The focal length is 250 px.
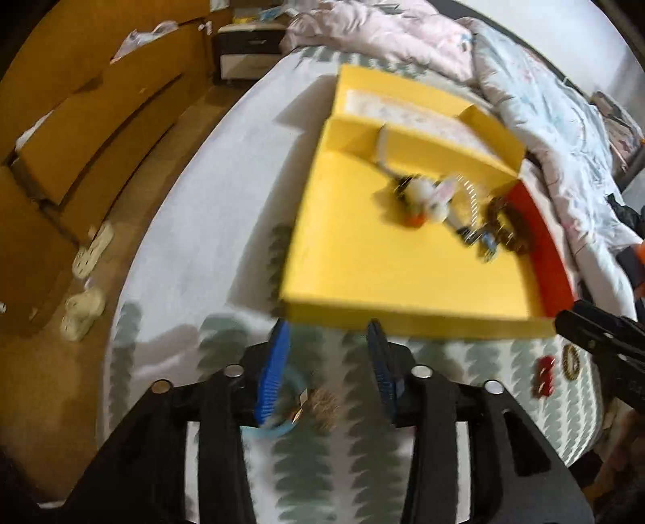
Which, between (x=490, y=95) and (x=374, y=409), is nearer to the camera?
(x=374, y=409)

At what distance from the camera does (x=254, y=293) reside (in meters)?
0.213

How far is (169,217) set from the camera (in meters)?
0.256

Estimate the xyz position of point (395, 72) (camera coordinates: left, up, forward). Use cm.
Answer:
(-20.8, 55.6, 55.0)

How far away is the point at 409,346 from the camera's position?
0.705ft

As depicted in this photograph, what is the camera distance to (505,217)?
31.0cm

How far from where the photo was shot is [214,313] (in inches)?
7.92

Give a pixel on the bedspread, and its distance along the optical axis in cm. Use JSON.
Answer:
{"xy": [226, 226], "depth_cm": 24.4}

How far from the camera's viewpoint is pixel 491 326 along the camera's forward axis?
179mm

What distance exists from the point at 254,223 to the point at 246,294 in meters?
0.076

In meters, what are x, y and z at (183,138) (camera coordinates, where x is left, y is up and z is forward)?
(0.664, 0.586, 0.939)

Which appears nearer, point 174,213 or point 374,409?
point 374,409

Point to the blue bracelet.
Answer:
[282, 403]

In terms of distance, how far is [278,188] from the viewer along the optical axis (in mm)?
271

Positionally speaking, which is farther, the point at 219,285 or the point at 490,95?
the point at 490,95

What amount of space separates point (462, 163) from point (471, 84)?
0.717 m

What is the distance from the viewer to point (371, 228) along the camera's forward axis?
263mm

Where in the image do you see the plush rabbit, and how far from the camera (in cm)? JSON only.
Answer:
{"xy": [429, 198], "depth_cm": 24.2}

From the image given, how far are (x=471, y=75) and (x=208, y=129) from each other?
3.886ft

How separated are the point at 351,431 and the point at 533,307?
0.264m
